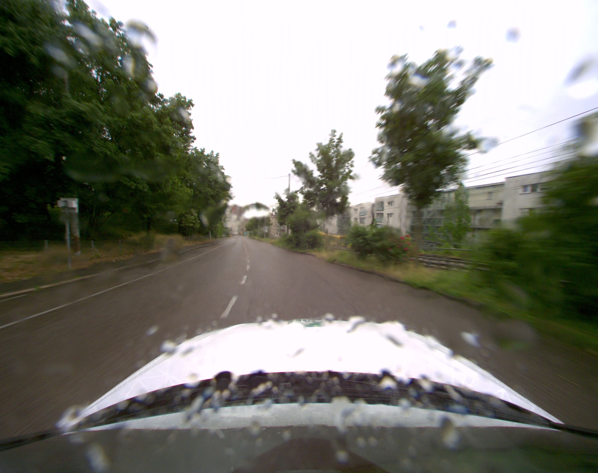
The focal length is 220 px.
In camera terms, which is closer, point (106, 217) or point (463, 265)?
point (463, 265)

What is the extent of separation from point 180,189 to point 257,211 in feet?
140

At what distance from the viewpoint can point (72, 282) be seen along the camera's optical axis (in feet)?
26.8

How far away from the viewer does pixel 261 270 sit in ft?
32.7

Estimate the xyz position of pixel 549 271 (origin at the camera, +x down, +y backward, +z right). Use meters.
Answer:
(0.56, -3.50, 3.86)

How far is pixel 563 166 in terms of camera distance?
2.86 metres

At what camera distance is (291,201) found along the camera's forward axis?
24.8m

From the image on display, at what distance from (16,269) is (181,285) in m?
6.54

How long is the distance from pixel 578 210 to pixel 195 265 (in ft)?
42.7

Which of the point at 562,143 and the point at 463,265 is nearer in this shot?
the point at 562,143

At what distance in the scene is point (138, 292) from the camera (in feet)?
21.4

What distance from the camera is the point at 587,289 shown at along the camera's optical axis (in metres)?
2.93

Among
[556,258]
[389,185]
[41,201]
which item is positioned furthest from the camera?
[41,201]

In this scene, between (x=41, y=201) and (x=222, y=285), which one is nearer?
(x=222, y=285)

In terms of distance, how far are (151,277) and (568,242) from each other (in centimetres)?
1146

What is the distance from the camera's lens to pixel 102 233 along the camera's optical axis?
18105 mm

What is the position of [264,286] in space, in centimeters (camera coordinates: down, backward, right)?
(155, -684, -117)

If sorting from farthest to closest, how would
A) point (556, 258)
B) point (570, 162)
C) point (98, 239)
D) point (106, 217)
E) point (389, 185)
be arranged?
point (106, 217) → point (98, 239) → point (389, 185) → point (556, 258) → point (570, 162)

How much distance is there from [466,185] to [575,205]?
112 feet

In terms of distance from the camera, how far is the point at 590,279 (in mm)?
3108

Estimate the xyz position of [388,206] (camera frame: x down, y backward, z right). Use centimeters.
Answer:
(-650, -5081, 1942)

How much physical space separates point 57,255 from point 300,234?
15992 millimetres

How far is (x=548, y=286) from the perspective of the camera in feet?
11.7
